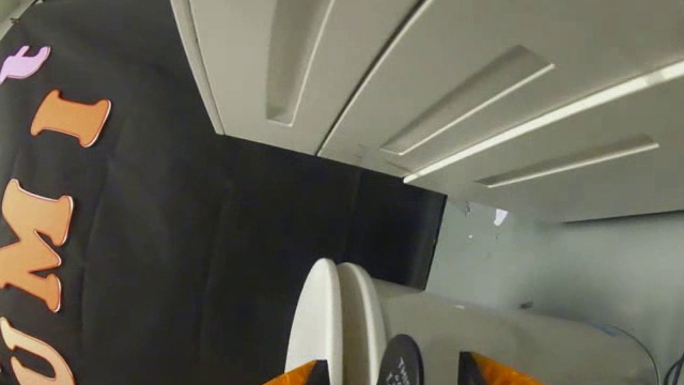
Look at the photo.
| the ceiling panels at x=444, y=39 distance from lens | 16.1 centimetres |
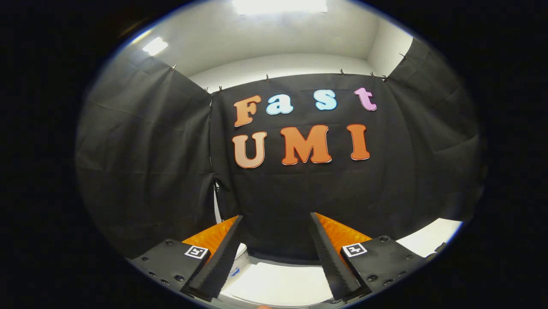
| the point at x=327, y=149 distance from lens | 107.6 centimetres |
